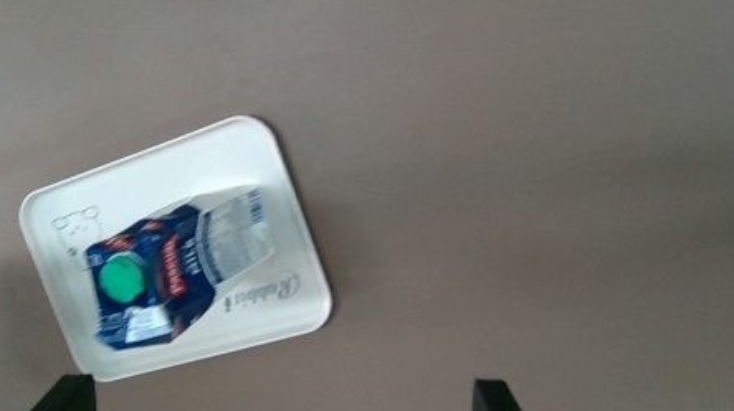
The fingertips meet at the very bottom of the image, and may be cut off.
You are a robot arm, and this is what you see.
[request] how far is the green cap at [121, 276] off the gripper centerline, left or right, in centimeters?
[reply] I'd say 13.2 cm to the left.
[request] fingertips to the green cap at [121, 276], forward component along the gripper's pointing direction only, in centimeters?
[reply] 27.2 cm or so.
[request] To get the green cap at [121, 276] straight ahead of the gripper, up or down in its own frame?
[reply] Go down.
